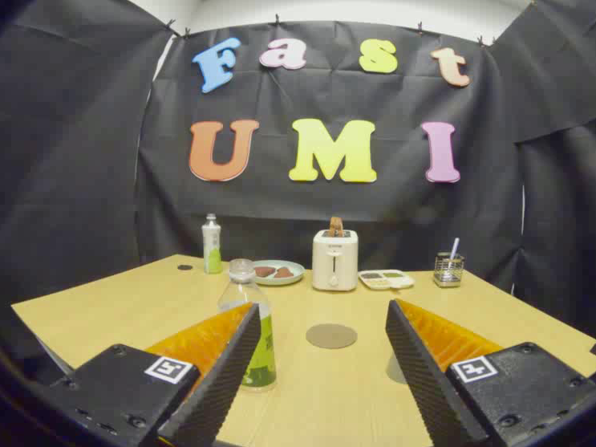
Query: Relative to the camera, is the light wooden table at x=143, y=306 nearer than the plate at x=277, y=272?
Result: yes
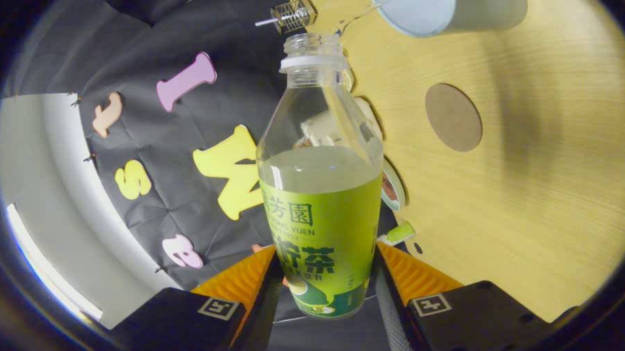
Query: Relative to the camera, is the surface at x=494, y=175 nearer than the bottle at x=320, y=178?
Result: no
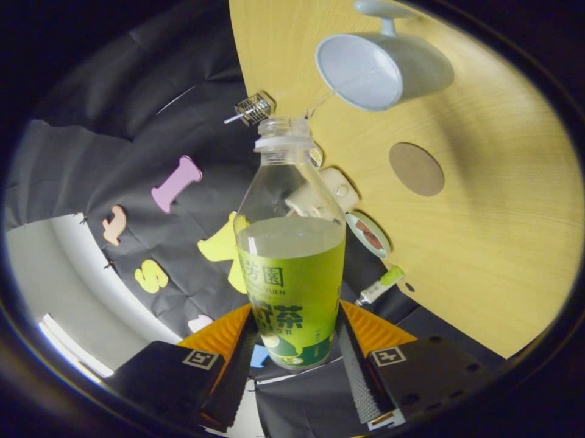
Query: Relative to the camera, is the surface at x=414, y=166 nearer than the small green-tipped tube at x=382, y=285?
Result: yes
